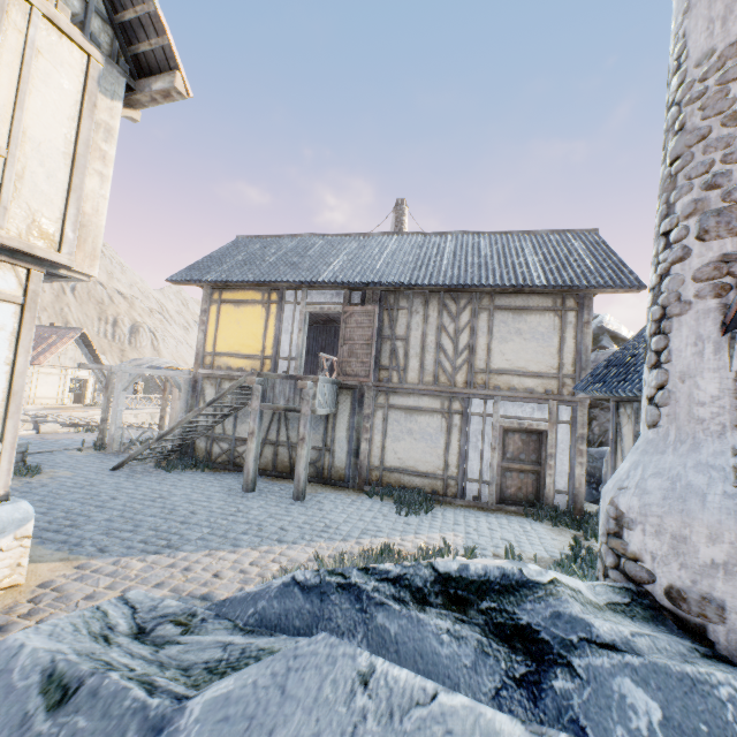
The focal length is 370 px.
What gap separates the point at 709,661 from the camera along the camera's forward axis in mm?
1945

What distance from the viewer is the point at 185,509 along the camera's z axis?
7664mm

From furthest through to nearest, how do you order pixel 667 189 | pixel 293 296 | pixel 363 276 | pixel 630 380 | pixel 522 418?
1. pixel 293 296
2. pixel 363 276
3. pixel 522 418
4. pixel 630 380
5. pixel 667 189

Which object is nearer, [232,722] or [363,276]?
[232,722]

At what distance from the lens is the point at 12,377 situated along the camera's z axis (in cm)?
450

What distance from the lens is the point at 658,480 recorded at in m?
2.43

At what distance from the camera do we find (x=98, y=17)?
5145 mm

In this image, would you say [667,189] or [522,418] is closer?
[667,189]

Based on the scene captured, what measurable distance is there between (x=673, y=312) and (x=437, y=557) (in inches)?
183

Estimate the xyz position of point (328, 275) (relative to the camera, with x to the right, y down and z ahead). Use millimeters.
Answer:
(-1184, -2763, 10984)

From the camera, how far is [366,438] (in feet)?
34.9

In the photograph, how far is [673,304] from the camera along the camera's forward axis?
2.63m

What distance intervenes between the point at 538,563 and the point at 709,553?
5.08 metres

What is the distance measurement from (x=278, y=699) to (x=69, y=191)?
6080mm

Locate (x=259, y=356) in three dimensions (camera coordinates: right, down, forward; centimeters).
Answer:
(-344, -38, 1163)

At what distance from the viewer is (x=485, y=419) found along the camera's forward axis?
9.91 m

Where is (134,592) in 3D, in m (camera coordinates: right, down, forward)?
(-1.47, 1.40, 2.31)

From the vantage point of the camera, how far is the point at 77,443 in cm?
1375

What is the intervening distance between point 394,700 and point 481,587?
113 cm

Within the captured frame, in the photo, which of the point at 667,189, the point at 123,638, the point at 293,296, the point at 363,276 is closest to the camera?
the point at 123,638

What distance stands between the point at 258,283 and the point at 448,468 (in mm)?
7830

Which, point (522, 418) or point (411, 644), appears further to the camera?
point (522, 418)

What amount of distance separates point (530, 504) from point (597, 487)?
3288 mm
